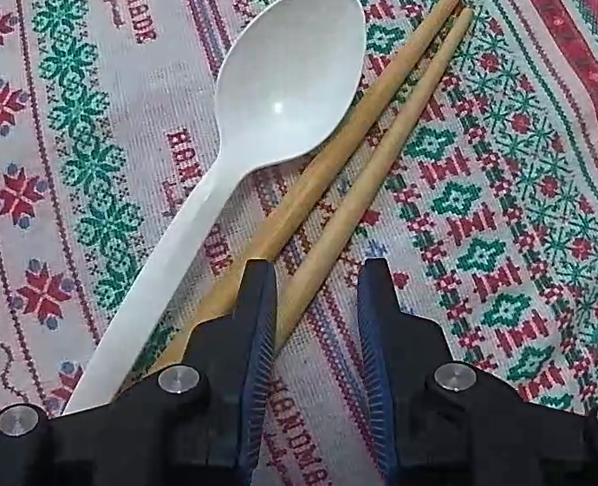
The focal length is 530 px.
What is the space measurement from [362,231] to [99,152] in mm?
77

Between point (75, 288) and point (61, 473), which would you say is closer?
point (61, 473)

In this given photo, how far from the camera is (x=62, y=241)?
13.6cm

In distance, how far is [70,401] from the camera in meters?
0.122

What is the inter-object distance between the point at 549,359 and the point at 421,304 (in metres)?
0.045

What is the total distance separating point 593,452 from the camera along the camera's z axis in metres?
0.067

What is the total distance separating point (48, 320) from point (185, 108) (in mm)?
71

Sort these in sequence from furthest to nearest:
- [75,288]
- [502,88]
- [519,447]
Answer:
[502,88]
[75,288]
[519,447]

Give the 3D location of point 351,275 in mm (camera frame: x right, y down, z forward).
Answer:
(14, 9, 143)

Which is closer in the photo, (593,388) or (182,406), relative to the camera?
(182,406)

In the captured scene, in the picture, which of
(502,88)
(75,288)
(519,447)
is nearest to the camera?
(519,447)

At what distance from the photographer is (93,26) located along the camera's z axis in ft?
0.480

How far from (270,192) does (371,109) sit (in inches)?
1.46

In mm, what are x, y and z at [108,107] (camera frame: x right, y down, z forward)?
(-55, -37, 143)

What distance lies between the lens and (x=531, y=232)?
0.150 m

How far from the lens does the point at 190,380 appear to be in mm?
86

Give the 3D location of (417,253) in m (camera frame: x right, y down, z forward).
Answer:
(0.032, 0.003, 0.145)

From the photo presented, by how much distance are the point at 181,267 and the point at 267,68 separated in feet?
0.188

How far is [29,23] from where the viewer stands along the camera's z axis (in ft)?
0.473

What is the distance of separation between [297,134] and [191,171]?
0.031 metres

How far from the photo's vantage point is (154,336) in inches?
5.30

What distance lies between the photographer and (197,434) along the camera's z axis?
79 millimetres

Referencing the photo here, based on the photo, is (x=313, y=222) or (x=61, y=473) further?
(x=313, y=222)
